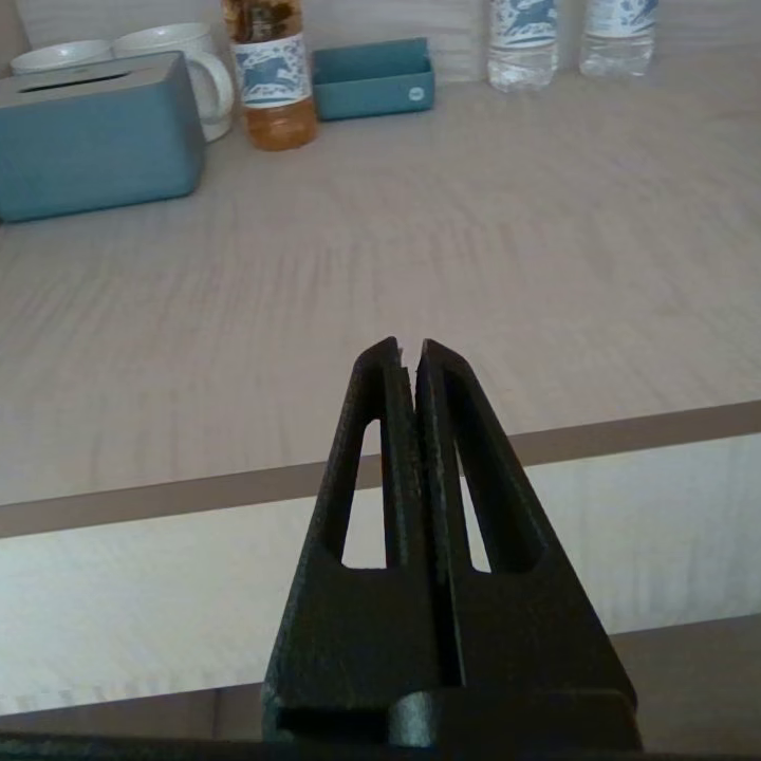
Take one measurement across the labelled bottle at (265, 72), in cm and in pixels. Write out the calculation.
Real size ≈ 6.1 cm
Opposite edges: (237, 77), (309, 66)
Size in the image = √((309 − 237)² + (77 − 66)²) = 73 px
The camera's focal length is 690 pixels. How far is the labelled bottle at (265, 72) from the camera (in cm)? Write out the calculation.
Depth = focal length × real size / size in the image = 690 × 6.1 / 73 = 57.7 cm
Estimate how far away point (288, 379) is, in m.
0.335
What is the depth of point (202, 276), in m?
0.433
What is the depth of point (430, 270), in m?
0.402
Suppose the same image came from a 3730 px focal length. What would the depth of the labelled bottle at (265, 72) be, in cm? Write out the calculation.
Depth = focal length × real size / size in the image = 3730 × 6.1 / 73 = 311.7 cm
